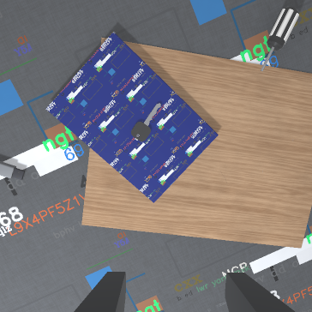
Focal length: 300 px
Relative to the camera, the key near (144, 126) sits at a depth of 36.7 cm.
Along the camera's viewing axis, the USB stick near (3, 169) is 36.9 cm out.
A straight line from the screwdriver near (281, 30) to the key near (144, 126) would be 19.7 cm long.
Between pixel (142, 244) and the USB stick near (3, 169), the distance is 20.3 cm.
